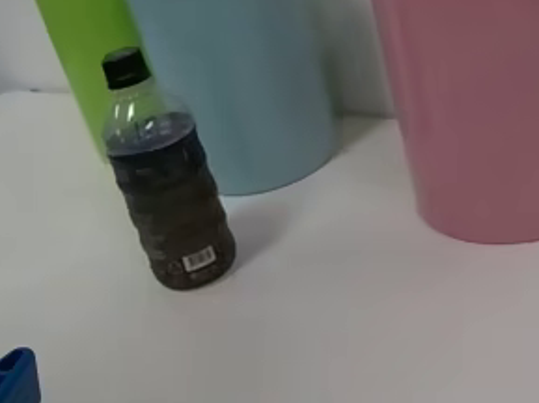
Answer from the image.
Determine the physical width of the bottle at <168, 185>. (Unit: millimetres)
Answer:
Around 65 millimetres, I'd say.
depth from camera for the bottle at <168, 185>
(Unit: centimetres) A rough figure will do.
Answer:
It's about 52 centimetres away.
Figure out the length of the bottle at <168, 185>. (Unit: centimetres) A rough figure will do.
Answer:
I'd guess 18 centimetres.
